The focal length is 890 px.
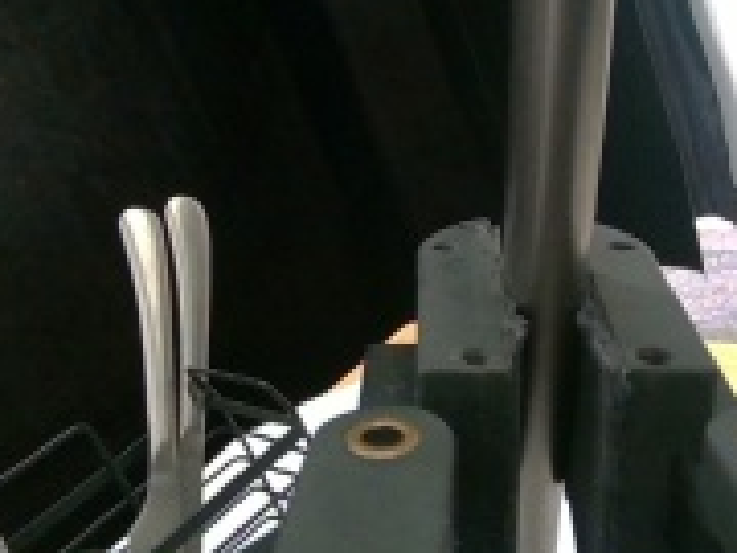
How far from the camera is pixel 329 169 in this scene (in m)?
1.50

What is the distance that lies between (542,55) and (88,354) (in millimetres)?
1258

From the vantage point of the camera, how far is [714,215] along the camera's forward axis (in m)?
1.95

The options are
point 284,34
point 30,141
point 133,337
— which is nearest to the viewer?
point 30,141

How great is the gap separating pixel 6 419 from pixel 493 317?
4.056 feet

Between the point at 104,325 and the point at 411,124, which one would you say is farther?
the point at 411,124

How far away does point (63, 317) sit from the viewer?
48.86 inches

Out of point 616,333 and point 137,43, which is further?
point 137,43

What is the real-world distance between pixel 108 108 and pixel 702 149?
126.8 centimetres

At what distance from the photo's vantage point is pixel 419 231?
5.360ft

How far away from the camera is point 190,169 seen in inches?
52.33

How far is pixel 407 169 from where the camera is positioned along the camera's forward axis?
1.60 metres

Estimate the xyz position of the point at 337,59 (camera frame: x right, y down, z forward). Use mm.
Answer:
(-49, -366, 1498)

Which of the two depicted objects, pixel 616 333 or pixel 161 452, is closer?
pixel 616 333

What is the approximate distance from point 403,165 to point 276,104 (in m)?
0.28

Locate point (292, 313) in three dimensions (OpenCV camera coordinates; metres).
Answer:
(-0.119, 0.059, 1.468)

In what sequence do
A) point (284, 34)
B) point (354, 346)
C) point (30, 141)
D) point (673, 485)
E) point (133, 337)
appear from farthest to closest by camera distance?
point (354, 346)
point (284, 34)
point (133, 337)
point (30, 141)
point (673, 485)

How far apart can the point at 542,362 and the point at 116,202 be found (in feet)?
4.05

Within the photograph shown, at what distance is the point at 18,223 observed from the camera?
1195mm

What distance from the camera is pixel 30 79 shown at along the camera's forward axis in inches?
46.38

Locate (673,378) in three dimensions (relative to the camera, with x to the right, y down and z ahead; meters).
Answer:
(0.026, 0.009, 0.074)

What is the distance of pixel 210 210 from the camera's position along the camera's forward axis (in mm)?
1358
